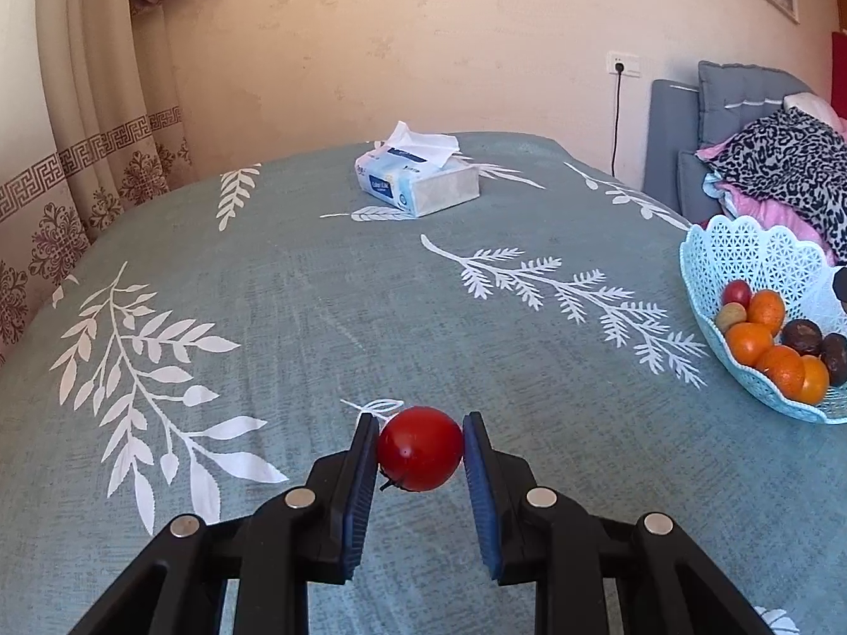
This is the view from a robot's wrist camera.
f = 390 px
In terms of actual size, which is smaller: the tissue box @ <398, 177> or the red fruit @ <419, 448>?
Answer:
the red fruit
in this photo, which way does the light blue lattice basket @ <727, 251> have to slide to end up at the red fruit @ <419, 448>: right or left?
Answer:
left
quick one: does the tissue box @ <398, 177> move right or left to get to the light blue lattice basket @ <727, 251>?
Answer:
right
Is the light blue lattice basket @ <727, 251> farther from the camera than the red fruit @ <419, 448>? Answer farther if so, closer if not.
Answer:
farther
